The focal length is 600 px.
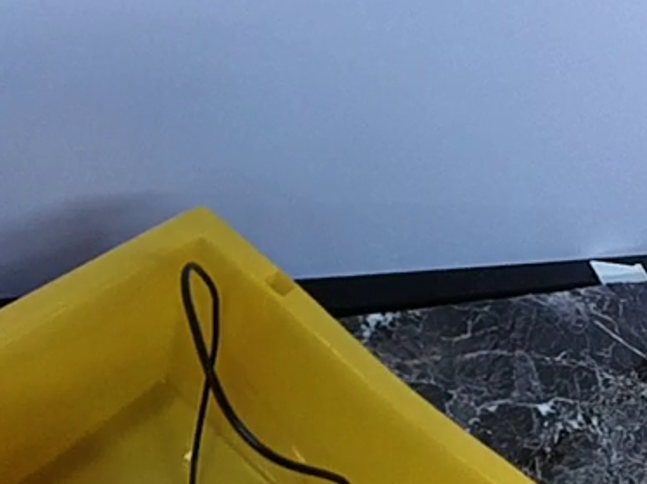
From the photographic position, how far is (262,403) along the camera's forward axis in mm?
174

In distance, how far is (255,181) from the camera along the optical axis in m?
0.237

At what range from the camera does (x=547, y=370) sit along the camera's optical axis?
0.286 meters

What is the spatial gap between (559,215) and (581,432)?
13.9 centimetres

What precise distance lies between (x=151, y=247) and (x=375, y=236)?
0.515 feet

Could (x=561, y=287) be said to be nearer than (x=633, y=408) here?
No

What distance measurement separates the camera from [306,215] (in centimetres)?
26.3

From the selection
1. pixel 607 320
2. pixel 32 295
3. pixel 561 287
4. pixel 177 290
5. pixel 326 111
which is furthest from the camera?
pixel 561 287

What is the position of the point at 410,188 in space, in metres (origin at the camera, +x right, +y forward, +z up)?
(0.040, 0.276, 0.025)

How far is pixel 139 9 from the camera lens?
166mm

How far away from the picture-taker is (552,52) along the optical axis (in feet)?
0.793

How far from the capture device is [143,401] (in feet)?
0.654

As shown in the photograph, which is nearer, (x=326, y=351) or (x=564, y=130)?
(x=326, y=351)

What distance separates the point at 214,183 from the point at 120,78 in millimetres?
62

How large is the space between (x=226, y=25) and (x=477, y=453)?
14.7cm

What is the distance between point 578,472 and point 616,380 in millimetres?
75

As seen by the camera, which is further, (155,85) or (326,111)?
(326,111)

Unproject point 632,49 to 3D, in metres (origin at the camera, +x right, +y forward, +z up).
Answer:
(0.152, 0.258, 0.097)

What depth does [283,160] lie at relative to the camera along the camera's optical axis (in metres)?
0.234

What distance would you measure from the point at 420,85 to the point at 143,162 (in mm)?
111

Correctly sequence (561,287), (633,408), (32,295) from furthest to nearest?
1. (561,287)
2. (633,408)
3. (32,295)

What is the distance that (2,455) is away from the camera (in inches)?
5.70

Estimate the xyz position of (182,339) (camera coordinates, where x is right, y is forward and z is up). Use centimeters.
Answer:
(-4.6, 18.9, -3.1)
